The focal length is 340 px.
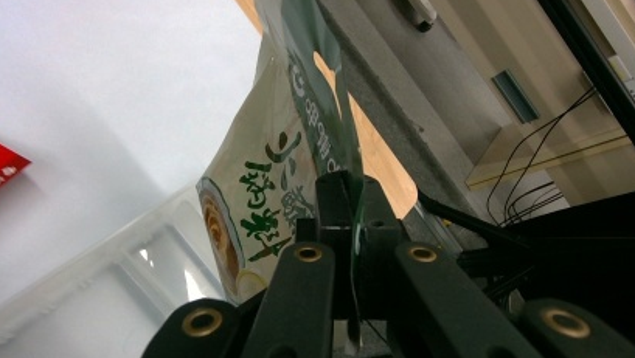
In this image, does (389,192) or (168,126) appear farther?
(389,192)

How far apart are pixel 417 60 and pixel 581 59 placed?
912 mm

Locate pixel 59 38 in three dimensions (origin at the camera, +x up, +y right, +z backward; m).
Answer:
(0.123, -0.225, -0.289)

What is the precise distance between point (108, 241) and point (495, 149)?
1.715m

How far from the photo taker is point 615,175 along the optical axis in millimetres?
1155

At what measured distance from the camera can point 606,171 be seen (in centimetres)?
116.2

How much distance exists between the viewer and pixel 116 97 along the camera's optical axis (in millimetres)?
299

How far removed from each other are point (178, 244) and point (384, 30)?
1557 mm

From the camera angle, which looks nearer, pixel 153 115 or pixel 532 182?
pixel 153 115

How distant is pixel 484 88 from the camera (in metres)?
1.877

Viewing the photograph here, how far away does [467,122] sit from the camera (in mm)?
1688

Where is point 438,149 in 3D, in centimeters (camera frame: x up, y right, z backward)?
(13.2, 53.9, -150.5)

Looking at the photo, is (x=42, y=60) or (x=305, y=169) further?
(x=42, y=60)

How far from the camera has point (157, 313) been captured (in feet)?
0.867

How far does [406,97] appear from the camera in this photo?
59.13 inches

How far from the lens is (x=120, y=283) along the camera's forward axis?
25.8 cm

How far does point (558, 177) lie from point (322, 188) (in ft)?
4.863
